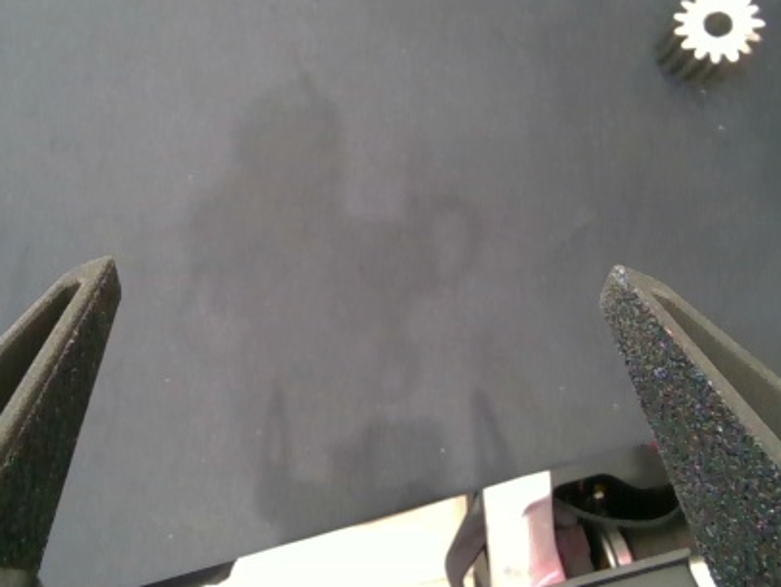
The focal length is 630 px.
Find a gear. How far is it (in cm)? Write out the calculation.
Location: (714, 33)
Endpoints: (673, 18), (748, 51)
Size in the image = √((748 - 673)² + (51 - 18)²) = 82 px
Actual size ≈ 4.0 cm
Depth = focal length × actual size / size in the image = 630 × 4.0 / 82 = 30.7 cm
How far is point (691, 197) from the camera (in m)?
0.33
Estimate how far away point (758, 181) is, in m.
0.33
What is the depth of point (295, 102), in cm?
36.0
